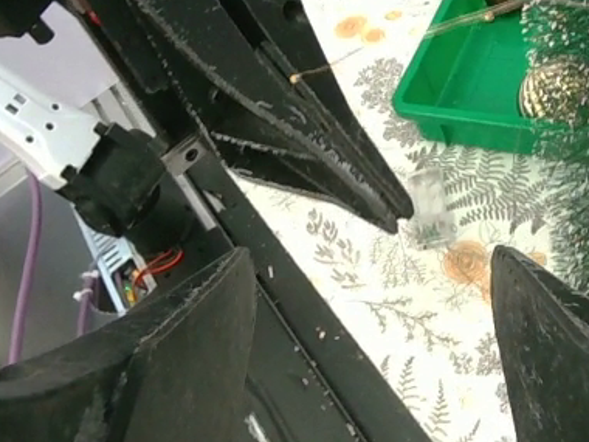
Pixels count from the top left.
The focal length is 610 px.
What is the depth value of the spot at (171, 69), in centimetres?
21.0 cm

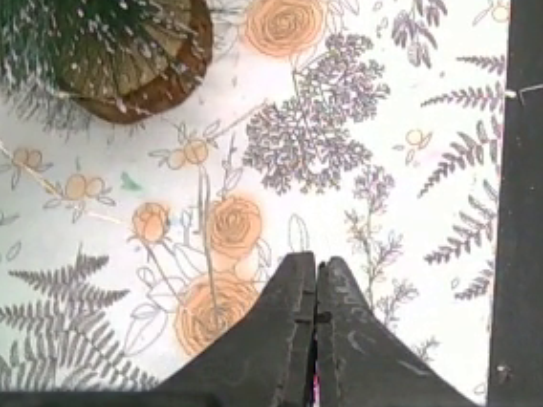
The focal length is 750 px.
What is the depth value of the spot at (123, 218), in centimetres?
35.2 cm

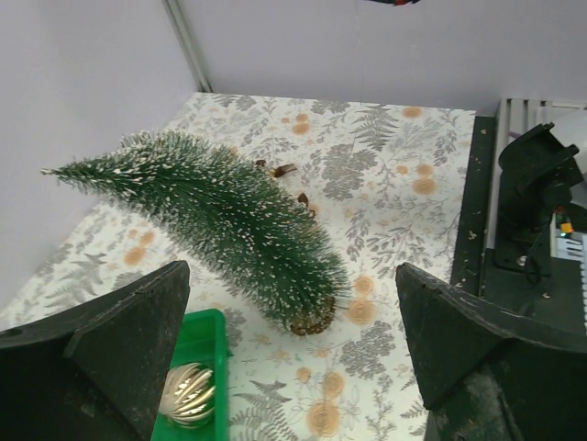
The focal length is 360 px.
What is the depth value of the spot at (237, 55), in centimetres?
88.1 cm

